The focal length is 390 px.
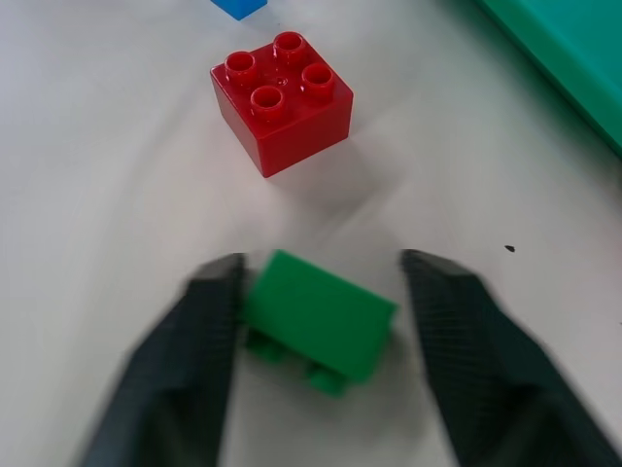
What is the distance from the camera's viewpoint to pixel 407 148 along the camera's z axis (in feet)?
0.413

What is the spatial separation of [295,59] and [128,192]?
6.6cm

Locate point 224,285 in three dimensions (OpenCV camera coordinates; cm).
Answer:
(-1.7, 1.1, 8.0)

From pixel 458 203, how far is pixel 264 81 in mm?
68

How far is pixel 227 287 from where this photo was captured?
0.080 meters

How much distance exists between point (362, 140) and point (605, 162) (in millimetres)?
78

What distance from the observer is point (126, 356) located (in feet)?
0.312

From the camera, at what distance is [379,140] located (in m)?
0.128

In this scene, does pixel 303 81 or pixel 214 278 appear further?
pixel 303 81

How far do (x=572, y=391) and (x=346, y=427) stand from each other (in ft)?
0.147

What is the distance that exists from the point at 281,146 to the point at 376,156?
3.3cm

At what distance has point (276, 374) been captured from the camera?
9.2 centimetres

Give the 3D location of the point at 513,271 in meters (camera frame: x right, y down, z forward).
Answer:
(0.057, 0.011, 0.104)

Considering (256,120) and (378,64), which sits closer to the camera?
(256,120)

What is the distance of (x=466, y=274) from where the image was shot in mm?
82

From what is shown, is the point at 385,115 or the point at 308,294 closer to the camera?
the point at 308,294

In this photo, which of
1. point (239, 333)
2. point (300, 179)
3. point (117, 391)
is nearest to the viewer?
point (117, 391)

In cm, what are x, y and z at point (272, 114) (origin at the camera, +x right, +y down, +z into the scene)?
(-0.9, -3.2, 10.3)

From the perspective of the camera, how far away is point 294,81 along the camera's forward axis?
0.112m

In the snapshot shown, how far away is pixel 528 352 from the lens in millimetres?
67

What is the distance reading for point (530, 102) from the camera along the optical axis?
0.430ft

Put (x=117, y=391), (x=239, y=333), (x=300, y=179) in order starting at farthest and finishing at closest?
1. (x=300, y=179)
2. (x=239, y=333)
3. (x=117, y=391)

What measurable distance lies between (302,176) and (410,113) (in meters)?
0.045
